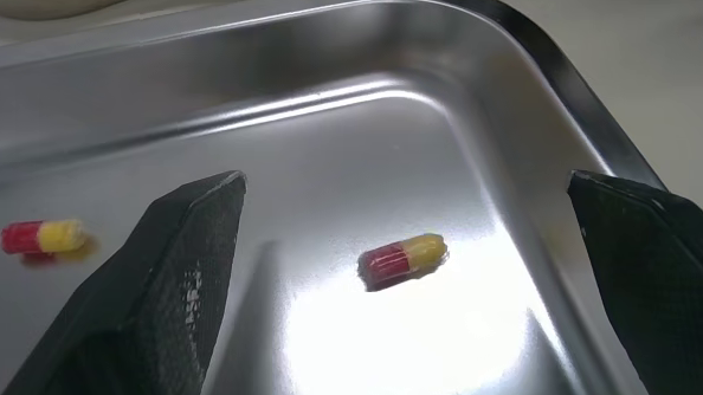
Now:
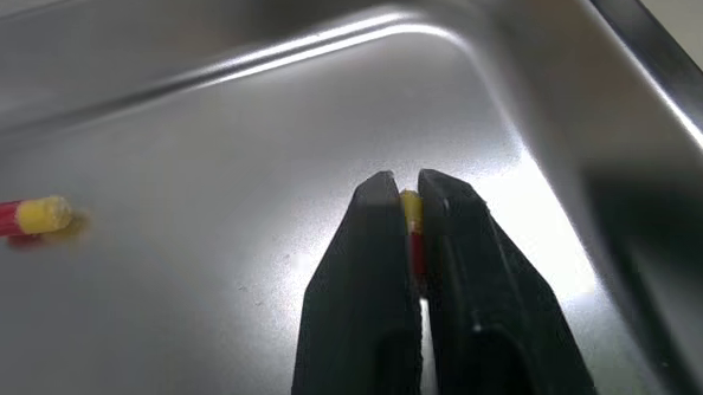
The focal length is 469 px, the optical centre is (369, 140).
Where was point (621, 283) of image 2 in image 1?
[568, 326]
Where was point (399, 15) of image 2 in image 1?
[389, 82]
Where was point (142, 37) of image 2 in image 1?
[163, 84]
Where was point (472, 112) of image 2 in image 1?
[448, 170]
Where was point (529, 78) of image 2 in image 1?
[497, 144]
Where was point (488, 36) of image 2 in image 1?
[464, 105]
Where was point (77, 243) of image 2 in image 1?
[84, 264]
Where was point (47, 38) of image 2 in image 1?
[79, 79]
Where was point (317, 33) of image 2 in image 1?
[317, 93]
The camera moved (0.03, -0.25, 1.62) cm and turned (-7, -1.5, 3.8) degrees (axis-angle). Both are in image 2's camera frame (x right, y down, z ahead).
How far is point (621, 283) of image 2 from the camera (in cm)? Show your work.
In image 1: (568, 326)
Lens distortion: small
Corrected for the turn = (568, 326) rotated by (7, 1.5, -3.8) degrees = (585, 251)
Disparity in x = 585 - 621 = -36 px
Pixels from centre = 585 - 369 = 216 px
Depth = (focal length * move right - pixels from centre * move ahead) / disparity = (469 * 0.03 - 216 * 1.62) / (-36) = (14.07 - 349.92) / (-36) = -335.85 / (-36) = 9.3 cm
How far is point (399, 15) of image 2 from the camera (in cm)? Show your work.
In image 1: (389, 82)
Lens distortion: small
Corrected for the turn = (389, 82) rotated by (7, 1.5, -3.8) degrees = (396, 21)
Disparity in y = 21 - 15 = 6 px, too small to triangulate
Depth ≈ 13.2 cm
